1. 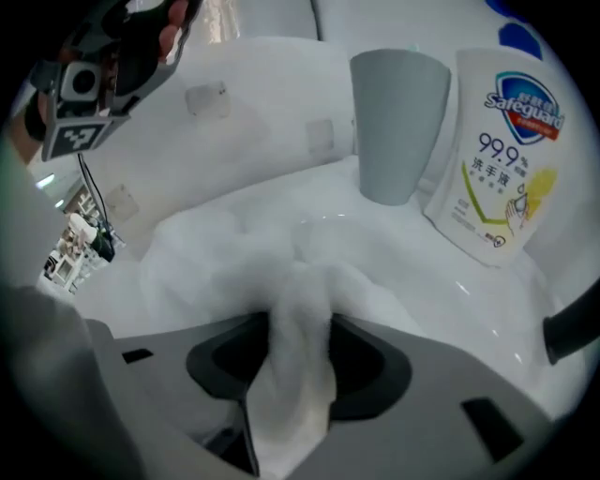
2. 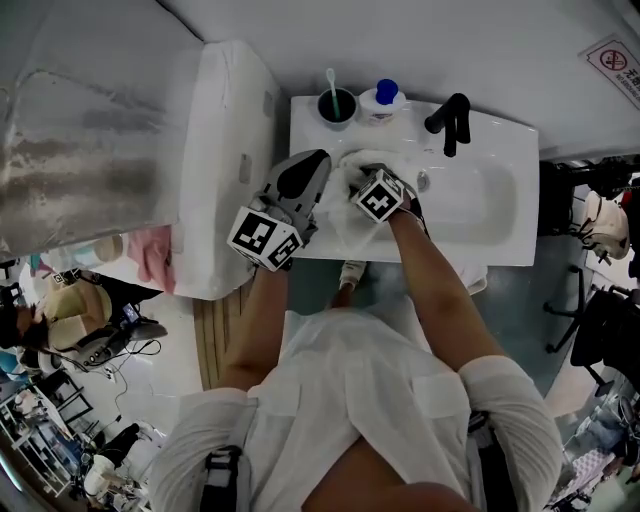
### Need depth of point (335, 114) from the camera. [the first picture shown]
203 millimeters

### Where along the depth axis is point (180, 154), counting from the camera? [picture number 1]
141 millimeters

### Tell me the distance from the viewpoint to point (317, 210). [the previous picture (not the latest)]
130 millimeters

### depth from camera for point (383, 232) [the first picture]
103 millimeters

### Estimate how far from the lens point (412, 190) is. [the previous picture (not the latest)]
105 millimeters

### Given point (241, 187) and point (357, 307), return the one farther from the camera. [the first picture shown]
point (241, 187)

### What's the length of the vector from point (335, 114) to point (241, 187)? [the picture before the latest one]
216 millimeters

